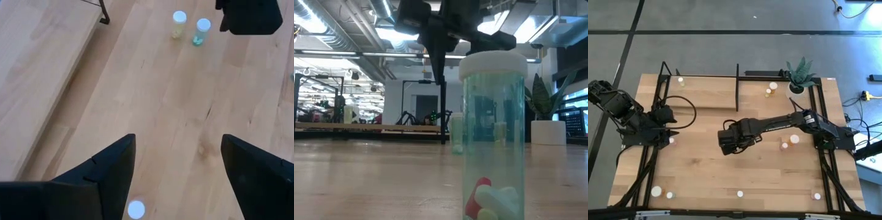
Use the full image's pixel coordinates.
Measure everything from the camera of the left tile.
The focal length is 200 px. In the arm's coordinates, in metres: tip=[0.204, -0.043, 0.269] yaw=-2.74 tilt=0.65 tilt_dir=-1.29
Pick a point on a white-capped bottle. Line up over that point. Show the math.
White-capped bottle: pixel (136, 209)
Going straight down, the gripper lands at: (151, 164)
Error right in the image ≈ -0.025 m
Error up in the image ≈ -0.069 m
Image right, in the arm's axes = (cos(yaw), sin(yaw)) = (cos(-2.74), sin(-2.74)) = (-0.920, -0.391)
Image up, in the arm's axes = (-sin(yaw), cos(yaw)) = (0.391, -0.920)
Move = error right × image right + error up × image up = -0.025 × (-0.920, -0.391) + (-0.069) × (0.391, -0.920) = (-0.004, 0.073) m
Target = tip + move = (0.204, -0.043) + (-0.004, 0.073) = (0.200, 0.030) m
Length of the move = √((-0.004)² + 0.073²) = 0.073 m
Lined up before the move (within 0.02 m)? 0.073 ≥ 0.02, so no
